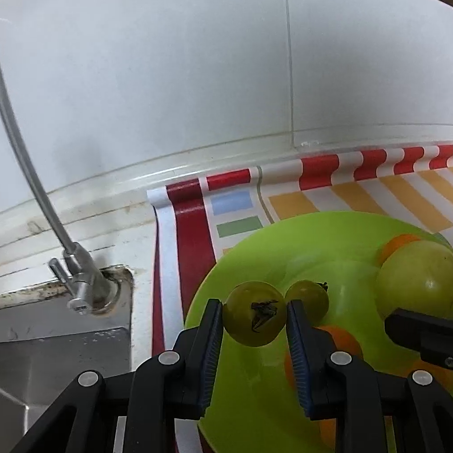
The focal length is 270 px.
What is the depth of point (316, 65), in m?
0.230
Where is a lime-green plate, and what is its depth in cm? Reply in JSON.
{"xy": [256, 426], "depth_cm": 11.6}
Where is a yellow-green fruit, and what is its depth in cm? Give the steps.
Location: (253, 311)
Opposite edges: (234, 339), (274, 287)
Size in the image = √((274 - 234)² + (339 - 287)²) = 66 px
Real size ≈ 2.8 cm
Depth = focal length · real size / size in the image = 270 · 2.8 / 66 = 11.5 cm
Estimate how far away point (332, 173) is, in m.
0.293
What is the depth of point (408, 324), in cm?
10.0
